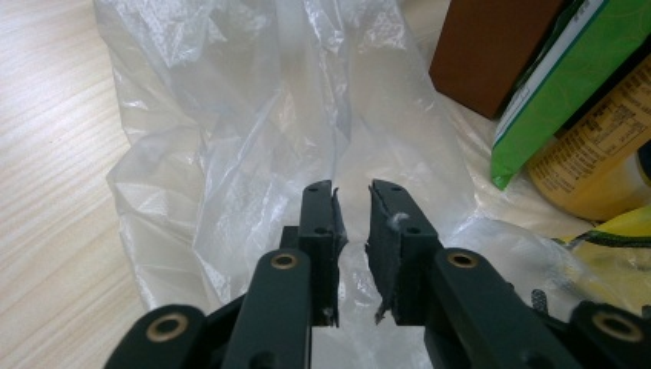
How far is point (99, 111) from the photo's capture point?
0.217 m

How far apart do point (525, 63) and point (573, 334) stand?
0.557 feet

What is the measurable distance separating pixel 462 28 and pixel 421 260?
0.170 m

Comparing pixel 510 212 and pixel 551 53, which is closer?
pixel 551 53

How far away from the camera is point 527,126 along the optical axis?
0.164m

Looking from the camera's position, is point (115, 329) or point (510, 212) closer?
point (115, 329)

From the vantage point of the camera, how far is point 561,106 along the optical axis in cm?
14.8

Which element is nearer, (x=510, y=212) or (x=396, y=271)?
(x=396, y=271)

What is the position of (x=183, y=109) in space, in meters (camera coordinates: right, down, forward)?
(-0.093, -0.049, 0.217)

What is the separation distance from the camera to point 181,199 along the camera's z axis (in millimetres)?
181

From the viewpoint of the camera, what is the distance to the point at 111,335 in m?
0.142

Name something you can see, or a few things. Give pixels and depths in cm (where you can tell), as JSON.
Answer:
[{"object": "bottle", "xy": [590, 162], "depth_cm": 15.8}, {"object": "brown box", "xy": [492, 53], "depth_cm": 19.1}, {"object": "wrinkled plastic bag", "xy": [254, 139]}, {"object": "green carton", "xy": [567, 85], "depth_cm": 14.1}]

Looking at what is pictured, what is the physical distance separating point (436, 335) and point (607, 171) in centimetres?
14.1

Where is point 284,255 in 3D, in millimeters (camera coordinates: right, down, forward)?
(-9, 16, 73)

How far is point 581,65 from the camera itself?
0.133 m

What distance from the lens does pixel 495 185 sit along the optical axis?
193 mm

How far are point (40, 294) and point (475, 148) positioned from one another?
0.242 metres

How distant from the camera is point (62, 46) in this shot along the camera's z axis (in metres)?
0.257
